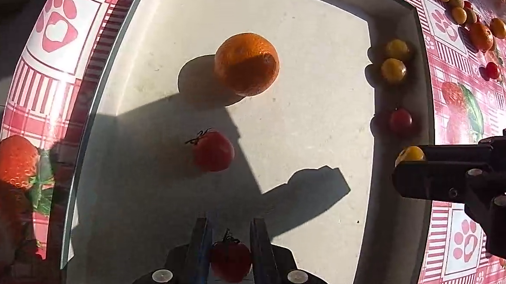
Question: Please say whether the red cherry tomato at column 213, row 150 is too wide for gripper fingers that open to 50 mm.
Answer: No

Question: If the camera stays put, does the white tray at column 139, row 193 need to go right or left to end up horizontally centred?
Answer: right

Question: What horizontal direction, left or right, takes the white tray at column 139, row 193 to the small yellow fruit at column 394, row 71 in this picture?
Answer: right

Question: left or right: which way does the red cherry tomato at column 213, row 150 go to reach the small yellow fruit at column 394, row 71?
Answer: right

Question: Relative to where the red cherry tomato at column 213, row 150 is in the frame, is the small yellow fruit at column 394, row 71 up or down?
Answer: up

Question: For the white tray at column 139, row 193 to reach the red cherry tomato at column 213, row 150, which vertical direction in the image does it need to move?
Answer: up

